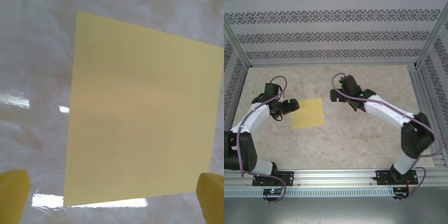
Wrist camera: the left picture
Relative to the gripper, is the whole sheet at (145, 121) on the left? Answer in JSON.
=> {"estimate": false}
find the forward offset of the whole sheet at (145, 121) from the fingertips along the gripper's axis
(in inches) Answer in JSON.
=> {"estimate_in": 4.4}
